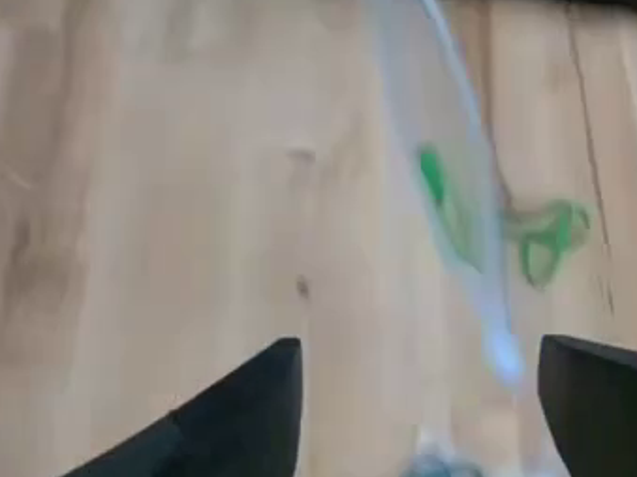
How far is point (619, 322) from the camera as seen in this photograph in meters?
0.410

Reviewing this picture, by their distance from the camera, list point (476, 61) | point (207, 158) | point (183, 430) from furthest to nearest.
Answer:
point (476, 61)
point (207, 158)
point (183, 430)

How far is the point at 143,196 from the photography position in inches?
15.50

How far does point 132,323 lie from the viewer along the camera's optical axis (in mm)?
363

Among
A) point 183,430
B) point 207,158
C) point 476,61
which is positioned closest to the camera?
point 183,430

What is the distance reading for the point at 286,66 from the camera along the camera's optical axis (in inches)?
17.59

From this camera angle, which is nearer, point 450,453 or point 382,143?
point 450,453

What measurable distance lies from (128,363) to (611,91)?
0.422m

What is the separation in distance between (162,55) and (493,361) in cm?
30.6

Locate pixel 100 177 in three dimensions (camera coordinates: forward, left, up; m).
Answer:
(0.394, 0.136, 0.038)

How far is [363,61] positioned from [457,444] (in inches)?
11.04

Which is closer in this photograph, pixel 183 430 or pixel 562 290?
pixel 183 430

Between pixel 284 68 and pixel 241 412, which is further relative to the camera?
pixel 284 68

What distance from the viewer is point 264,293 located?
381 mm

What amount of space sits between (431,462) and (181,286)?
7.25 inches

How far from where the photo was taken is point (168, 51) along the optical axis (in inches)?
17.18

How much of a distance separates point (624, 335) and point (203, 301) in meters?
0.286

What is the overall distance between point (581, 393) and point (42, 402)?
325 millimetres

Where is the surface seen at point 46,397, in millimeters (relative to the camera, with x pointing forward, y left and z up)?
(342, 149, -87)

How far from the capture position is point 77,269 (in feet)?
1.217

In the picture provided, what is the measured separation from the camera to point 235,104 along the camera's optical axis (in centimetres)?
42.8

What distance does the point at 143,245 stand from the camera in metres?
0.382

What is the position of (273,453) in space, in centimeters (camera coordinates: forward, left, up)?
(8.6, 0.6, -3.0)
